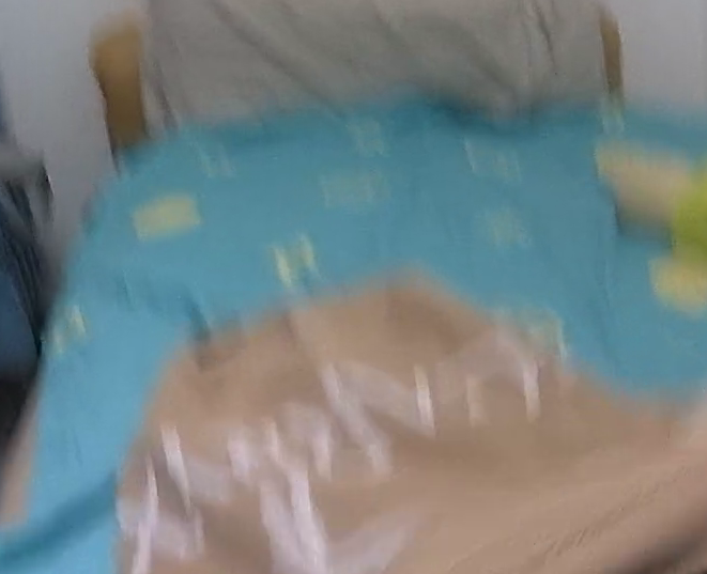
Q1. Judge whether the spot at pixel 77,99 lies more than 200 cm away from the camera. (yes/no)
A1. no

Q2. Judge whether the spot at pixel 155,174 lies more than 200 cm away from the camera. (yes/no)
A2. no

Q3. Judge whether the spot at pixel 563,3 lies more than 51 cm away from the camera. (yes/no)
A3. yes

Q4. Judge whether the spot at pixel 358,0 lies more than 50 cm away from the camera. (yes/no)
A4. yes

